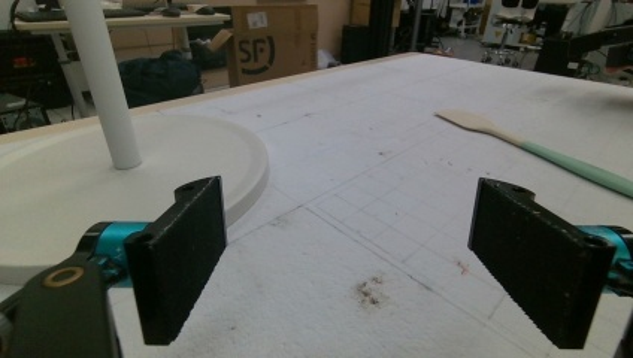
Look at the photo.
(1) Between the point at (433, 75) and the spatula at (538, 148), which is further from where the shot was taken? Reply in plain English.
Solution: The point at (433, 75) is more distant.
(2) Between the point at (366, 267) and the point at (233, 51), which is further from where the shot was taken? Reply in plain English.
Solution: The point at (233, 51) is more distant.
(3) Between the point at (497, 118) and the point at (296, 246), which is further from where the shot was taken? Reply in plain English.
Solution: The point at (497, 118) is more distant.
(4) Between the point at (447, 109) and the point at (176, 297), which is further from where the shot was taken? Reply in plain English.
Solution: The point at (447, 109) is more distant.
(5) What's the distance between the point at (296, 246) and the spatula at (538, 148)? (in cm) Reply in plain English.
Solution: Approximately 26.4 cm.
(6) Measure the point at (233, 51) to the point at (433, 75), straight line. (in cm) Reply in plain English.
Solution: About 155.3 cm.
(7) I'm wondering how far the point at (497, 118) is from the point at (176, 297). (in cm) Reply in plain English.
Solution: Close to 43.5 cm.
